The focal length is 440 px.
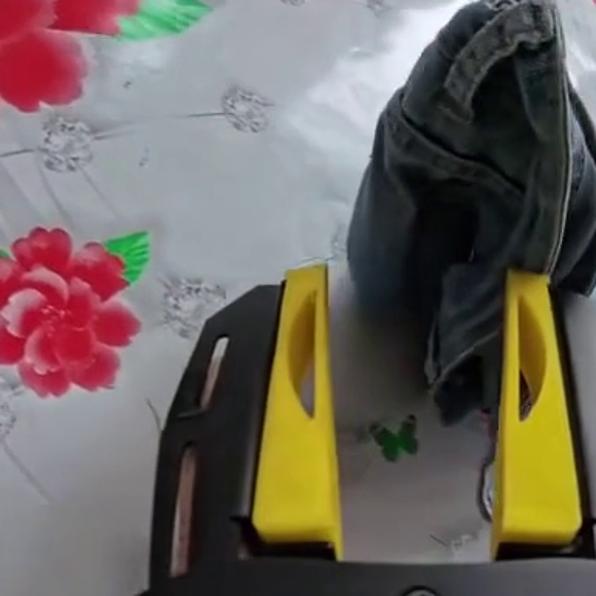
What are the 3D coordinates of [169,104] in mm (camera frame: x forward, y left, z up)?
(229, 76, 104)

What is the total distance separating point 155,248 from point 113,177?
4.1 cm

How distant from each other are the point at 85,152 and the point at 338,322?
0.528 ft

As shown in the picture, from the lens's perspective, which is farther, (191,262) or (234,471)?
(191,262)

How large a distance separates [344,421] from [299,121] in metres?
0.186

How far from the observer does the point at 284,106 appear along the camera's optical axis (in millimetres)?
267

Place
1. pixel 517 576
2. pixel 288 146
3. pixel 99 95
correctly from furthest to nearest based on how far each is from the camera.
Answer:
pixel 288 146 → pixel 99 95 → pixel 517 576

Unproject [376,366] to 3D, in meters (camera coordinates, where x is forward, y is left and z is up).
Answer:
(0.252, -0.045, -0.040)

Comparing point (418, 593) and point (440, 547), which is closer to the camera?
point (418, 593)

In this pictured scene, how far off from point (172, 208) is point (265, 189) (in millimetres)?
56

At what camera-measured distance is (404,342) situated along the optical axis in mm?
265

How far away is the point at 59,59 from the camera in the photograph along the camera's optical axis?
0.201 m

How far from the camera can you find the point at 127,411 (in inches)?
7.33

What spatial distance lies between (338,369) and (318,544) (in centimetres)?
17.5

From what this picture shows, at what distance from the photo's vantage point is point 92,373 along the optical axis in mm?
183

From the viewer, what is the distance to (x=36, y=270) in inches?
7.15

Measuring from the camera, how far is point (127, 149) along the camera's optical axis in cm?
21.4

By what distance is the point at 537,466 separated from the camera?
6.3 cm

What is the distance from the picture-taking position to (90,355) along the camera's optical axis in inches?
7.28

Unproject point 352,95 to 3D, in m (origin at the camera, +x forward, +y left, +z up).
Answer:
(0.301, -0.034, 0.150)

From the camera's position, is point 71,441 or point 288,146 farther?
point 288,146

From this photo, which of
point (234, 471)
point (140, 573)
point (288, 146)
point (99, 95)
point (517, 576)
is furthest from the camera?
point (288, 146)

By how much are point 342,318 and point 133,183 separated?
0.133m
